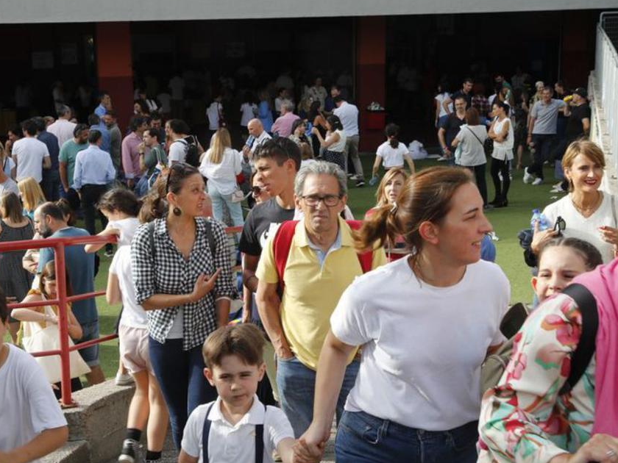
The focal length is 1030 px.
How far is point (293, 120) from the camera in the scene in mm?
18968

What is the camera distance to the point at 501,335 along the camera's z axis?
3.53 metres

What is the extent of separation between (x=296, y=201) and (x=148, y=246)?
0.97m

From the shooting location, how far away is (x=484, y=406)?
105 inches

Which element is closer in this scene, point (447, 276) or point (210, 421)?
point (447, 276)

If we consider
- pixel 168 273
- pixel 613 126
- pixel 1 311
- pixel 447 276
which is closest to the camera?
pixel 447 276

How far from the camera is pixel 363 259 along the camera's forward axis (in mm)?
4845

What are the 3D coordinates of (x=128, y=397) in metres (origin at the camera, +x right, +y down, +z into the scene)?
(-1.20, 1.10, 6.77)

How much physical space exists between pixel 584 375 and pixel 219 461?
2.27 m

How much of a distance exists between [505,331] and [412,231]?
1.73 feet

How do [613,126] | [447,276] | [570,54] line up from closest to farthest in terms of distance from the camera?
[447,276], [613,126], [570,54]

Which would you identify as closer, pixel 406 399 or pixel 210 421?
pixel 406 399

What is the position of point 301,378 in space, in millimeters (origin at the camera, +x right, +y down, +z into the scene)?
(-36, 690, 4803)

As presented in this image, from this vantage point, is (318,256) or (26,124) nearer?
(318,256)

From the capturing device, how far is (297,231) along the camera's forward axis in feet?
15.9

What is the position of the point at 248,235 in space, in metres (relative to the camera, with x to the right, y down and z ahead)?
(-0.33, 0.02, 5.60)

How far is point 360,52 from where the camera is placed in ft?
79.2

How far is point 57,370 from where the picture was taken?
6.58 meters

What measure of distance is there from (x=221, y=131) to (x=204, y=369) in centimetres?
884

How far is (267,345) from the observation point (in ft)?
20.0

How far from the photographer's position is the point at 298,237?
15.9 ft

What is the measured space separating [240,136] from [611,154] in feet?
45.3

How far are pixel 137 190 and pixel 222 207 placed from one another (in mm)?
1317
